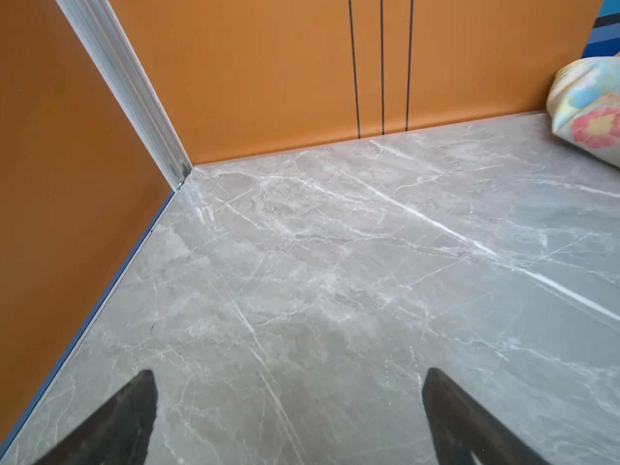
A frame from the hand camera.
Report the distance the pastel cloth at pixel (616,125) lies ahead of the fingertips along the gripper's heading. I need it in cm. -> The pastel cloth at pixel (616,125) is 18.7 cm ahead.
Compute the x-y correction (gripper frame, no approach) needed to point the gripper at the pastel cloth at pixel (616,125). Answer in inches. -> To line the gripper up with the pastel cloth at pixel (616,125) in its own frame, it should move 11.3 in right and 2.2 in up.
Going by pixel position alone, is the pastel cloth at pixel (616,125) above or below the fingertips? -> The pastel cloth at pixel (616,125) appears above the fingertips in the frame.
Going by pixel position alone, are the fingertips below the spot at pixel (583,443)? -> No.
